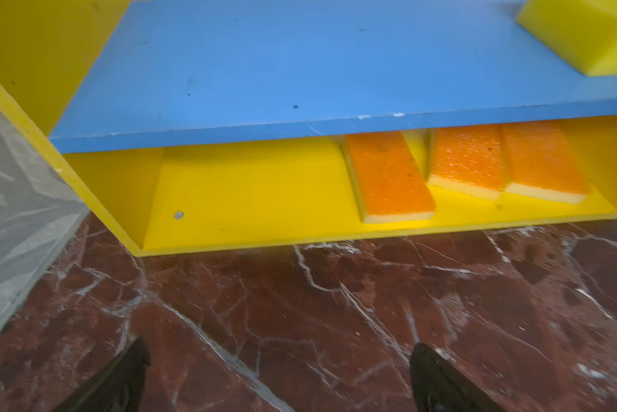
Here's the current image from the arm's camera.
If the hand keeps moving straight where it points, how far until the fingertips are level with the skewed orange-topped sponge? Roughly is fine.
Approx. 21 centimeters.
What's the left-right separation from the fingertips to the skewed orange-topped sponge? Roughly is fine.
12 centimeters to the right.
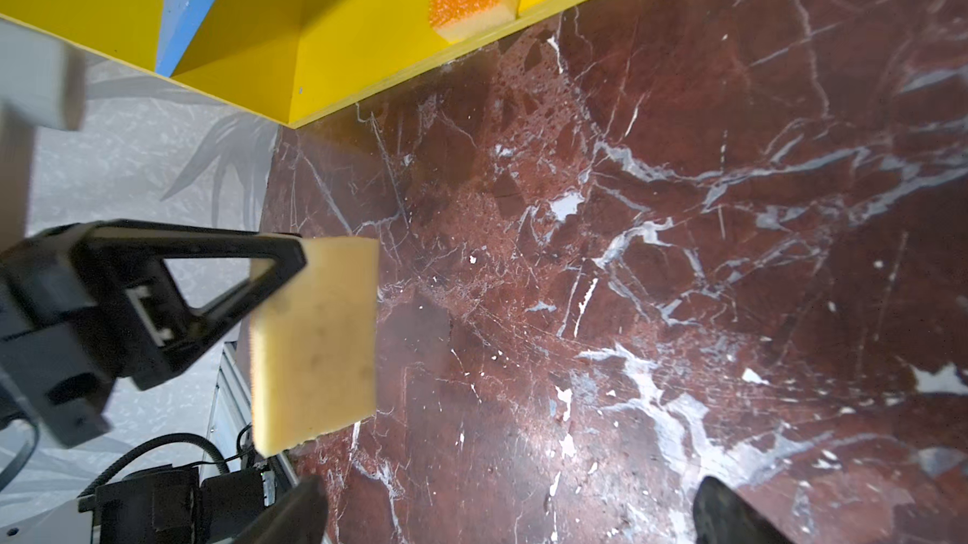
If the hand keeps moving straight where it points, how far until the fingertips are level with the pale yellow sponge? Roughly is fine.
Approx. 12 centimeters.
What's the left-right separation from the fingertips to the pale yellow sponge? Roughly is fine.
11 centimeters to the left.
